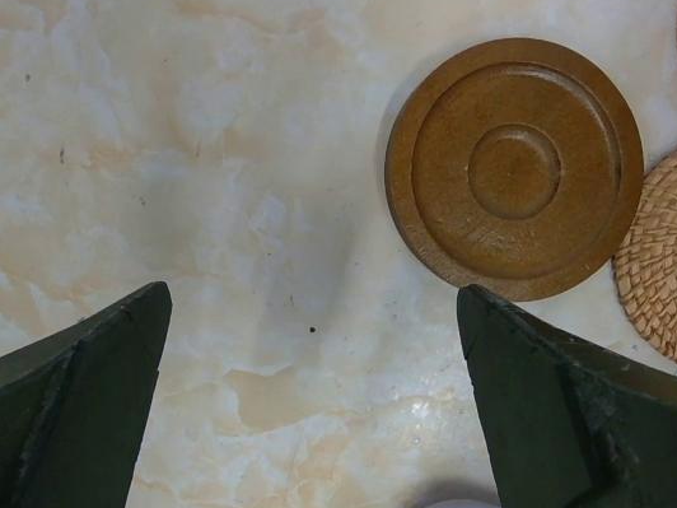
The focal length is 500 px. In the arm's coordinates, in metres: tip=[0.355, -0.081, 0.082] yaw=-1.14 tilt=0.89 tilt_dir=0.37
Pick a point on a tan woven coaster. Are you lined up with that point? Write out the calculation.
Tan woven coaster: pixel (662, 259)
Where the gripper would land, going straight down: (305, 280)
Error right in the image ≈ 0.158 m
Error up in the image ≈ 0.009 m
Image right, in the arm's axes = (cos(yaw), sin(yaw)) = (cos(-1.14), sin(-1.14)) = (0.418, -0.909)
Image up, in the arm's axes = (-sin(yaw), cos(yaw)) = (0.909, 0.418)
Move = error right · image right + error up · image up = 0.158 · (0.418, -0.909) + 0.009 · (0.909, 0.418) = (0.074, -0.140) m
New position = tip + move = (0.355, -0.081) + (0.074, -0.140) = (0.429, -0.221) m
Distance to move = √(0.074² + (-0.140)²) = 0.158 m
Lined up (within 0.02 m)? 0.158 ≥ 0.02, so no
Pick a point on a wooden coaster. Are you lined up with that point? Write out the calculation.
Wooden coaster: pixel (514, 159)
Where the gripper would land, going straight down: (305, 280)
Error right in the image ≈ 0.090 m
Error up in the image ≈ 0.052 m
Image right, in the arm's axes = (cos(yaw), sin(yaw)) = (cos(-1.14), sin(-1.14)) = (0.418, -0.909)
Image up, in the arm's axes = (-sin(yaw), cos(yaw)) = (0.909, 0.418)
Move = error right · image right + error up · image up = 0.090 · (0.418, -0.909) + 0.052 · (0.909, 0.418) = (0.085, -0.060) m
New position = tip + move = (0.355, -0.081) + (0.085, -0.060) = (0.440, -0.141) m
Distance to move = √(0.085² + (-0.060)²) = 0.104 m
Lined up (within 0.02 m)? 0.104 ≥ 0.02, so no
